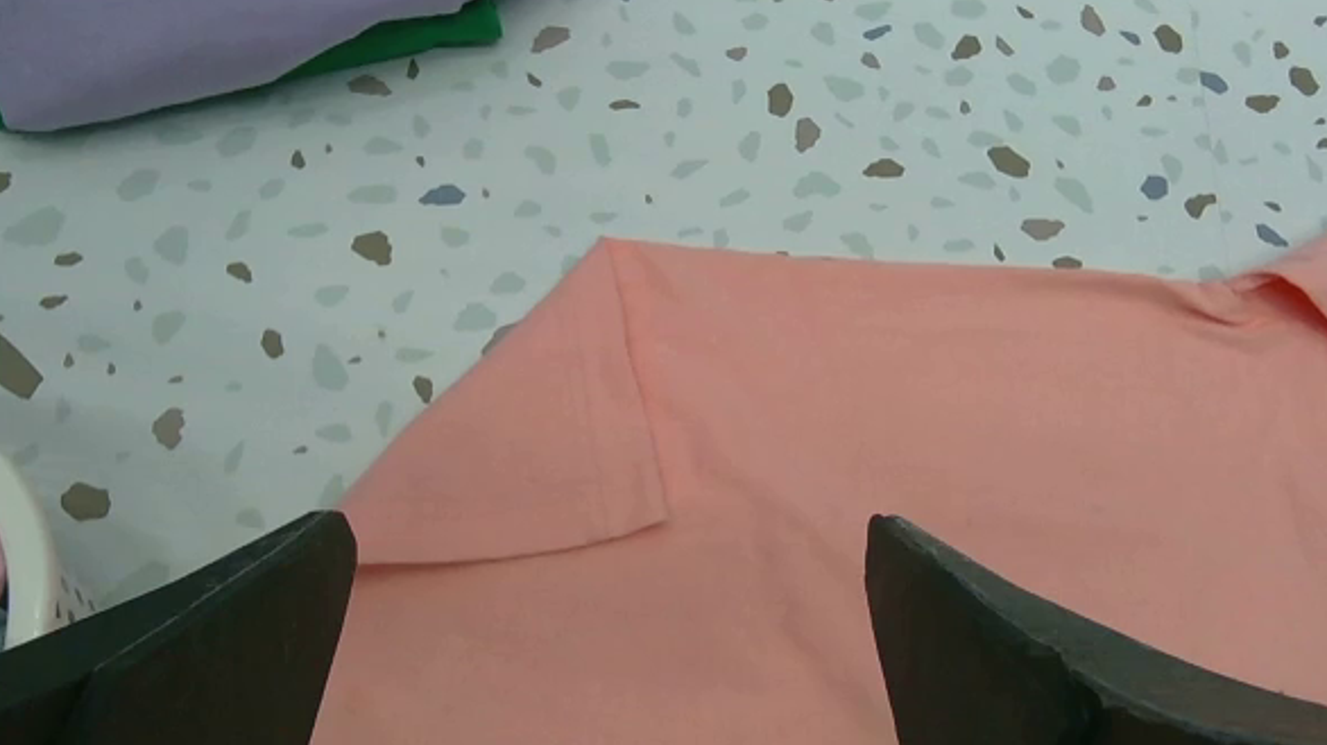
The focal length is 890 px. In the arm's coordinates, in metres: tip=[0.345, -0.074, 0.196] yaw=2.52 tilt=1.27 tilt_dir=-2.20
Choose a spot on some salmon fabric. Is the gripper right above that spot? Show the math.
Salmon fabric: pixel (608, 700)
Where the gripper would land: (606, 672)
Gap right in the image ≈ 0.001 m
Gap up in the image ≈ -0.009 m
Image right, in the arm's axes = (cos(yaw), sin(yaw)) = (cos(2.52), sin(2.52)) = (-0.813, 0.582)
Image up, in the arm's axes = (-sin(yaw), cos(yaw)) = (-0.582, -0.813)
Move = gap right × image right + gap up × image up = 0.001 × (-0.813, 0.582) + (-0.009) × (-0.582, -0.813) = (0.004, 0.008) m
Target = tip + move = (0.345, -0.074) + (0.004, 0.008) = (0.349, -0.066) m
Length of the move = √(0.004² + 0.008²) = 0.009 m
Lined up (within 0.02 m)? 0.009 < 0.02, so yes
